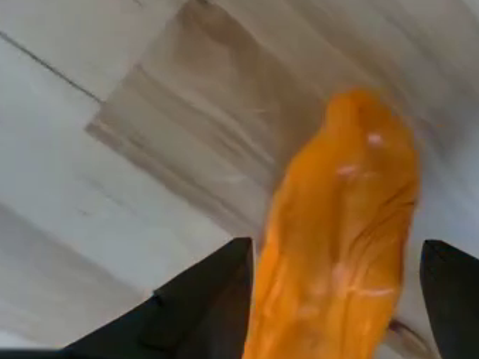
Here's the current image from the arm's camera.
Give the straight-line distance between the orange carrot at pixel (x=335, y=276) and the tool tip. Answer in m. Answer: 0.004
